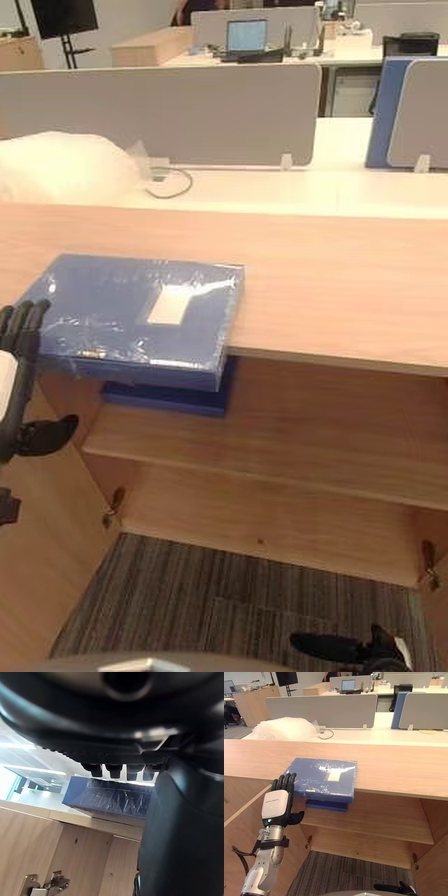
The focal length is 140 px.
[INFO] the folder at (109, 797) vs the point at (36, 824) nearer camera: the folder at (109, 797)
[INFO] the point at (23, 842) range from camera: 19.5 centimetres
[INFO] farther from lens, the point at (128, 861) or the point at (162, 830): the point at (128, 861)
[INFO] straight-line distance the folder at (109, 797) to the point at (162, 830): 11.4 centimetres
[INFO] depth at the point at (17, 816): 20.3 centimetres
[INFO] camera-to-point at (60, 875) distance: 23.9 centimetres
[INFO] the point at (51, 840) to the point at (23, 842) straight line: 3.8 centimetres
[INFO] measured depth of the point at (51, 840): 21.9 centimetres
